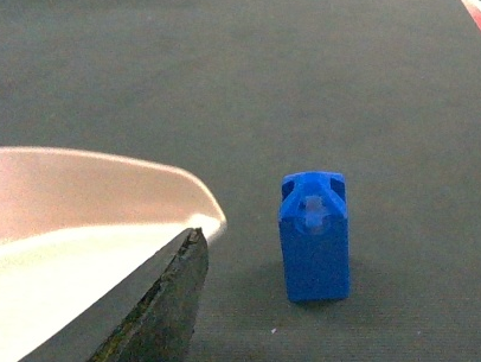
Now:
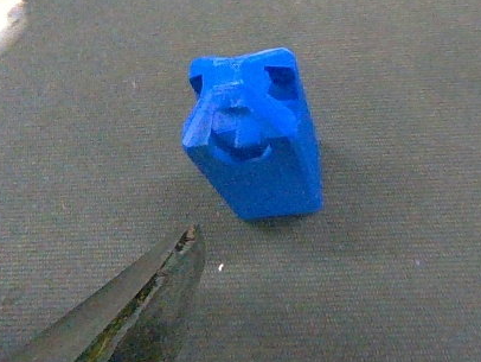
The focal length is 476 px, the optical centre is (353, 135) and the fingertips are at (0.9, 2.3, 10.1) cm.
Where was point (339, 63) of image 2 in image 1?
[361, 210]
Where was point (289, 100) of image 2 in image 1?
[342, 199]
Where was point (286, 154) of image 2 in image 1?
[339, 232]
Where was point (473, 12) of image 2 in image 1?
[452, 185]
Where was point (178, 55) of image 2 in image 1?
[247, 199]
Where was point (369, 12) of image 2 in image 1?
[381, 181]
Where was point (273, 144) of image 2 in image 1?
[333, 221]
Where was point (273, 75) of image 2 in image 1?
[332, 185]
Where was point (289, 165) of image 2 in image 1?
[339, 244]
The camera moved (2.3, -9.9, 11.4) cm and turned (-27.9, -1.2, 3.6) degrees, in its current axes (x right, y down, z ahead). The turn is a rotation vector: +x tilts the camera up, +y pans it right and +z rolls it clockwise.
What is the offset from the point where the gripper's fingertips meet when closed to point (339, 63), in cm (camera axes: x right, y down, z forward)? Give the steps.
Match in image 1: (361, 210)
Lens distortion: small
Corrected for the turn = (361, 210) rotated by (27.9, 1.2, -3.6) degrees = (369, -29)
Disparity in y = -29 - 63 = -92 px
Pixels from centre = -29 - 135 = -164 px
Depth = (focal length × move down - pixels from centre × move ahead) / disparity = (476 × (-9.9) - (-164) × 11.4) / (-92) = (-4712.4 - (-1869.6)) / (-92) = -2842.8 / (-92) = 30.9 cm
Right of the camera = (x - centre x) × depth / focal length = (339 - 353) × 30.9 / 476 = -0.9 cm
Down from the camera = (y - centre y) × depth / focal length = (63 - 135) × 30.9 / 476 = -4.7 cm
Offset = (right, down, depth) - fingertips = (-0.9, -4.7, 30.9) - (0.9, 2.3, 10.1) = (-1.8, -7.0, 20.8) cm
Between the fingers? no
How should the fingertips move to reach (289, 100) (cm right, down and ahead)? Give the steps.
Match in image 1: (342, 199)
Lens distortion: small
Corrected for the turn = (342, 199) rotated by (27.9, 1.2, -3.6) degrees = (348, -40)
Disparity in y = -40 - 100 = -140 px
Pixels from centre = -40 - 135 = -175 px
Depth = (focal length × move down - pixels from centre × move ahead) / disparity = (476 × (-9.9) - (-175) × 11.4) / (-140) = (-4712.4 - (-1995)) / (-140) = -2717.4 / (-140) = 19.4 cm
Right of the camera = (x - centre x) × depth / focal length = (289 - 353) × 19.4 / 476 = -2.6 cm
Down from the camera = (y - centre y) × depth / focal length = (100 - 135) × 19.4 / 476 = -1.4 cm
Offset = (right, down, depth) - fingertips = (-2.6, -1.4, 19.4) - (0.9, 2.3, 10.1) = (-3.5, -3.7, 9.3) cm
Between the fingers? no
